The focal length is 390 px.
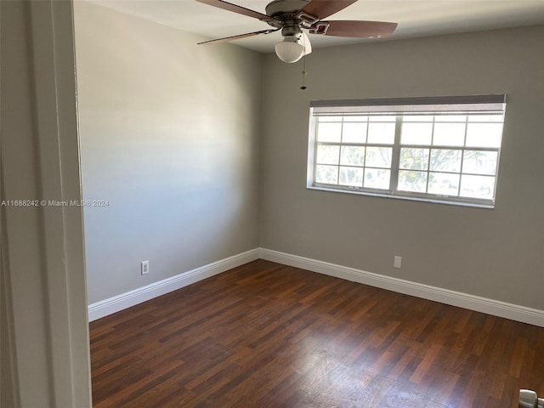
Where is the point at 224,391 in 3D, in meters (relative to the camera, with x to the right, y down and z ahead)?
(-0.29, 1.15, 2.40)

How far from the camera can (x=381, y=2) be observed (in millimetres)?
2695

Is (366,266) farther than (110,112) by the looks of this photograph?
Yes

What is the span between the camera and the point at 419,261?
12.8 feet

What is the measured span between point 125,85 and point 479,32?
9.98ft

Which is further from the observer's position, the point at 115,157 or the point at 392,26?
the point at 115,157

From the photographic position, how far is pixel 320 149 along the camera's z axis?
4.54 meters

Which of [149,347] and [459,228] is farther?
[459,228]

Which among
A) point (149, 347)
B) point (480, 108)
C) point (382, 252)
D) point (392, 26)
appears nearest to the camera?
point (392, 26)

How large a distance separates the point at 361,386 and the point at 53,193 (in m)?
2.47

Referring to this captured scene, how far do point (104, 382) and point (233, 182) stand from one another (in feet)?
8.34

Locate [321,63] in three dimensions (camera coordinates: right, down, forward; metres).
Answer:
(0.54, -1.51, 4.21)

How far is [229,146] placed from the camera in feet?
14.3

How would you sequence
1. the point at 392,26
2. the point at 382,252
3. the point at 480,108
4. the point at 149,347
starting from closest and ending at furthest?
the point at 392,26 < the point at 149,347 < the point at 480,108 < the point at 382,252

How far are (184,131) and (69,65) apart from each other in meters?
3.43

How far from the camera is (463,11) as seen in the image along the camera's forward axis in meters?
2.89

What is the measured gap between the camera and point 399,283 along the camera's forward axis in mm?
4039

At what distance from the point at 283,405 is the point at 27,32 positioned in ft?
7.62

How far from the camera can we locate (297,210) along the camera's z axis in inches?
184

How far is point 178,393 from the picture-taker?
236 centimetres

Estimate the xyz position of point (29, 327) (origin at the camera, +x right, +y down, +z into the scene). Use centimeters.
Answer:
(-28, 14, 45)

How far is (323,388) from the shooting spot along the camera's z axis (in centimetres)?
244

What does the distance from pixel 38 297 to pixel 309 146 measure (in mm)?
4169
